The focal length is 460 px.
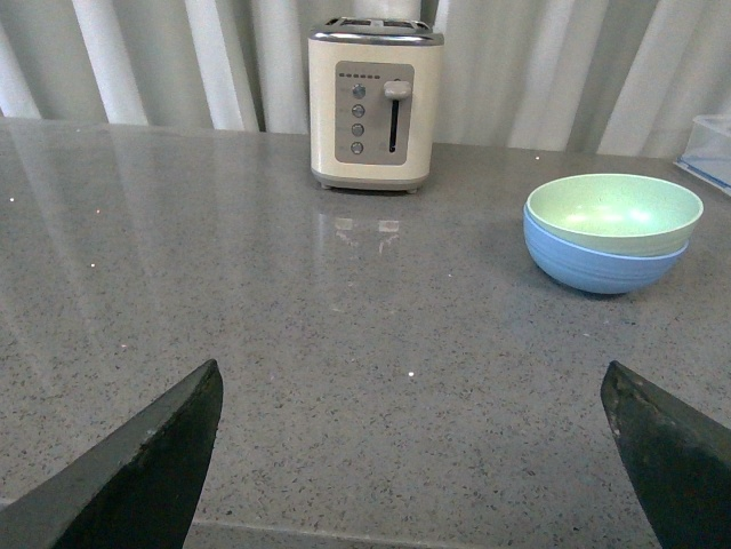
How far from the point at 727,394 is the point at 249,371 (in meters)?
0.318

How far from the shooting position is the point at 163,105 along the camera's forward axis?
0.794m

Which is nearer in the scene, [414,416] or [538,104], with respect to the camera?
[414,416]

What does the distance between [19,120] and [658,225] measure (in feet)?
3.243

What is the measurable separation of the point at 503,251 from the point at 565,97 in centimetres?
40.6

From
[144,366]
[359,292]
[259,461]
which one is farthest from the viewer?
[359,292]

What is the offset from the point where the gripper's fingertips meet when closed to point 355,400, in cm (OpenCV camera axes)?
(-1.5, 5.3, 18.2)

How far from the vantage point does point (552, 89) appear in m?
0.712

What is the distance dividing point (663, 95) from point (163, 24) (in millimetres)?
800

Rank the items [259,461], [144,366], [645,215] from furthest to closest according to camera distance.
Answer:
[645,215] → [144,366] → [259,461]

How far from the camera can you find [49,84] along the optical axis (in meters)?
0.793

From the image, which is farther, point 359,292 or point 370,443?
point 359,292

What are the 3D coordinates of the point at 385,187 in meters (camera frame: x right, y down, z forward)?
(0.025, -0.116, 0.561)

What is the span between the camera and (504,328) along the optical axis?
0.353 meters

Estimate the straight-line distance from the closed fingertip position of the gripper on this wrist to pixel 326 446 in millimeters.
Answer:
170

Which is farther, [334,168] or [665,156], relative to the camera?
[665,156]

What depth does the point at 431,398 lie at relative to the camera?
0.288 meters

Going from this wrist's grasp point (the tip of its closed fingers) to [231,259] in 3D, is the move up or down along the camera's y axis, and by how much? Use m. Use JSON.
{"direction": "up", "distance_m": 0.042}

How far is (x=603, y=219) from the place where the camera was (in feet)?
1.460

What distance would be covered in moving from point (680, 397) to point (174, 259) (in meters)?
0.419

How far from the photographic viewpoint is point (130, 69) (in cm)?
76.1

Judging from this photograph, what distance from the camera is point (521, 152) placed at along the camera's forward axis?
76.2cm

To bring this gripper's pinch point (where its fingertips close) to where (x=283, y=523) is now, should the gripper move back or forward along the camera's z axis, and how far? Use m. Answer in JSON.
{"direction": "forward", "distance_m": 0.113}

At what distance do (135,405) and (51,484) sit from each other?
0.769 feet

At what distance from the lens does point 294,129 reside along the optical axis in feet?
2.597

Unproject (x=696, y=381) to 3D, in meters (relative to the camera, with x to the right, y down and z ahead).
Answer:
(0.227, 0.069, 0.310)

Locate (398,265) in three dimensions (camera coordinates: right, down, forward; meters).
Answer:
(0.031, -0.014, 0.433)
